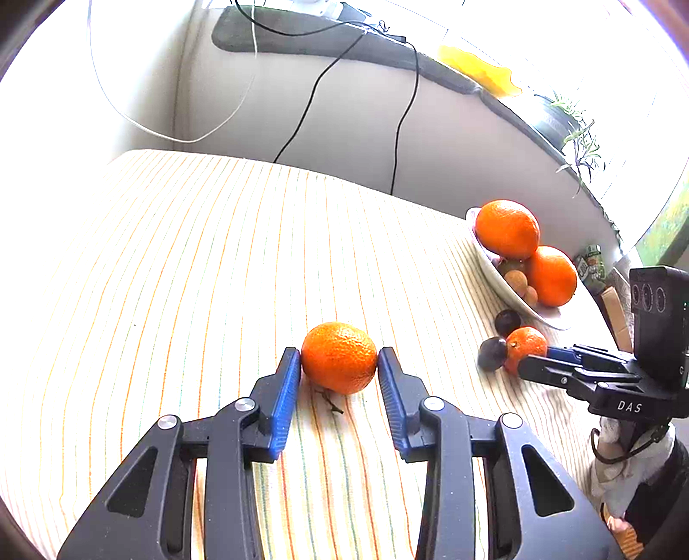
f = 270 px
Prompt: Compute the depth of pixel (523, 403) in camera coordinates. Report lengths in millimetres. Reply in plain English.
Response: In camera coordinates, pixel (523, 403) has a depth of 154 mm.

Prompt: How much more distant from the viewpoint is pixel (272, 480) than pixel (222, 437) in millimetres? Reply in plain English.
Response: The additional distance from the camera to pixel (272, 480), beyond pixel (222, 437), is 25 mm.

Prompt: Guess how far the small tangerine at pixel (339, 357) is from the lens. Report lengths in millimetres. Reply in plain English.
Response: The distance from the camera to the small tangerine at pixel (339, 357) is 107 mm.

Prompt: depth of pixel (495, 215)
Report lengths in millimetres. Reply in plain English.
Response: In camera coordinates, pixel (495, 215) has a depth of 215 mm.

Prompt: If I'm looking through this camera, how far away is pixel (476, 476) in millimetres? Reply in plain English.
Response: The camera sees pixel (476, 476) at a depth of 108 mm.

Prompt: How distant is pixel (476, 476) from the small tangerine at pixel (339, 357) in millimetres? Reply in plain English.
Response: As the crow flies, the small tangerine at pixel (339, 357) to pixel (476, 476) is 113 mm.

